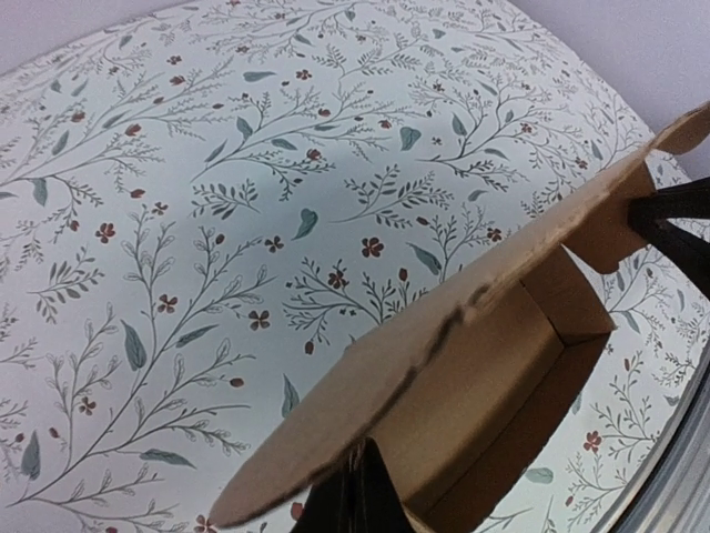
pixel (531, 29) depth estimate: 51 centimeters.
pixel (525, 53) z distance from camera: 46 centimeters.
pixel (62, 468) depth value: 16 centimeters.
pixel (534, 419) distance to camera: 21 centimeters.
